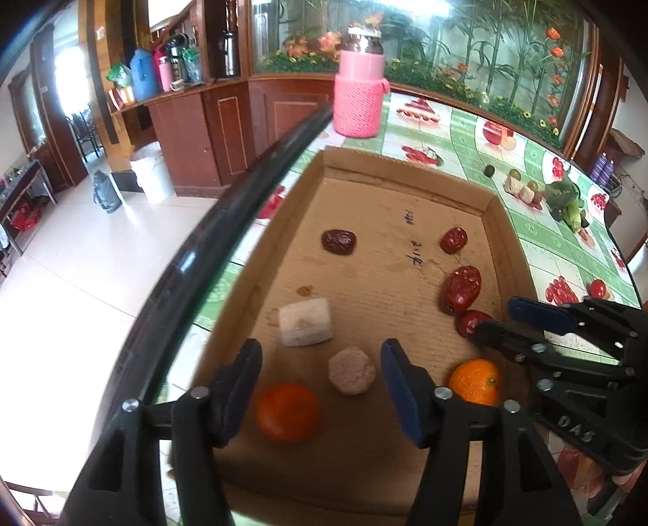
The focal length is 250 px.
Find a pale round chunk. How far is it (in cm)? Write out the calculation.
Pixel: (352, 370)
Endpoints: (334, 386), (369, 356)
Span in the image = √((369 − 334)² + (386 − 356)²) = 46 px
Physical span ≈ 2.5 cm
Distance from the camera = focal length × physical span / span in the image = 250 × 2.5 / 46 = 13.6 cm
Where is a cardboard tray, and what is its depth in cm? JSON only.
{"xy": [498, 226], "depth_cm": 20.4}
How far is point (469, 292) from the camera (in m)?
0.152
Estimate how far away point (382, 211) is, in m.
0.231
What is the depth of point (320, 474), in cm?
10.6
